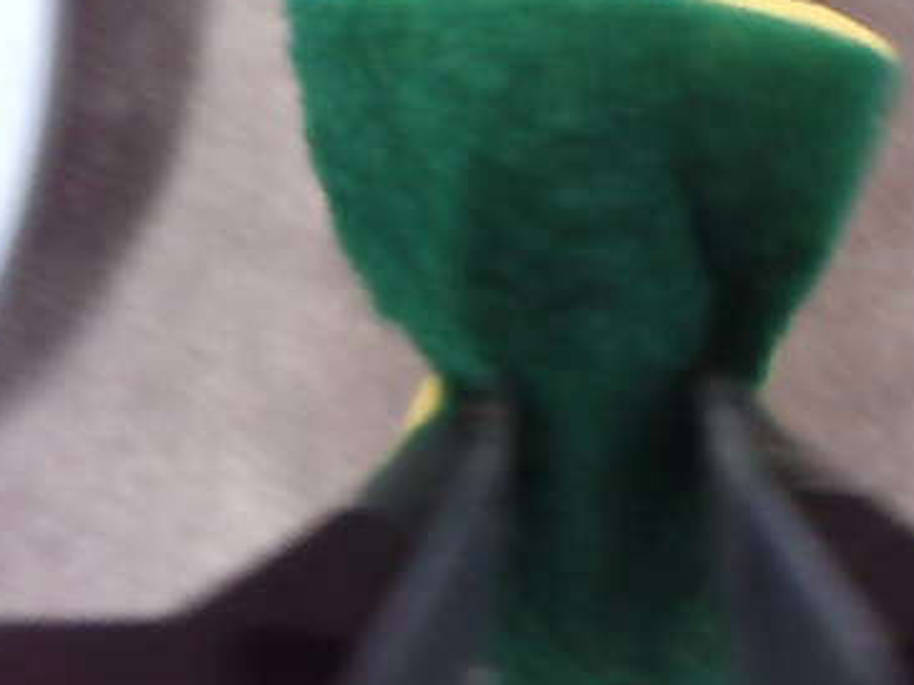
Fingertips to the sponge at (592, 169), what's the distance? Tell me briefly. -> Close to 2.8 cm.
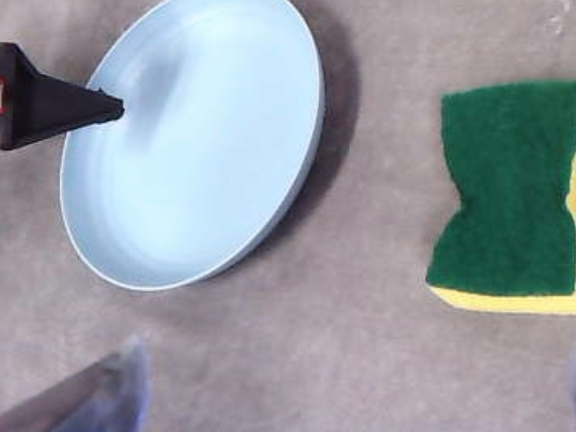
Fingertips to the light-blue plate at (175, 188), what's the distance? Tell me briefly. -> Close to 35.1 cm.
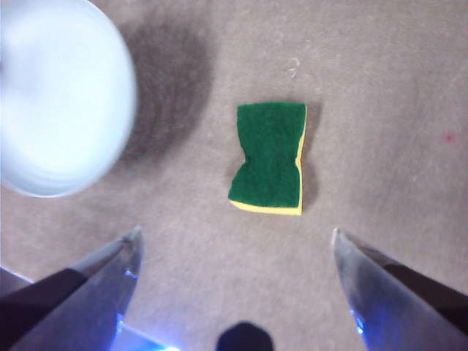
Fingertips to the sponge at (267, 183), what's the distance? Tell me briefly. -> Close to 16.2 cm.
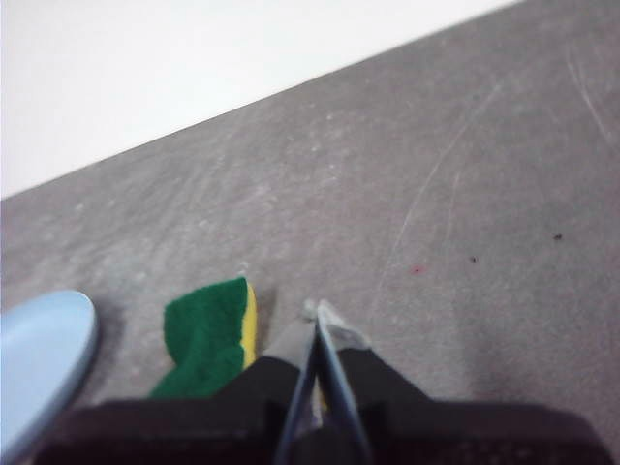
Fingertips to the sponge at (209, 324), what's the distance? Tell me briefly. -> Close to 18.3 cm.
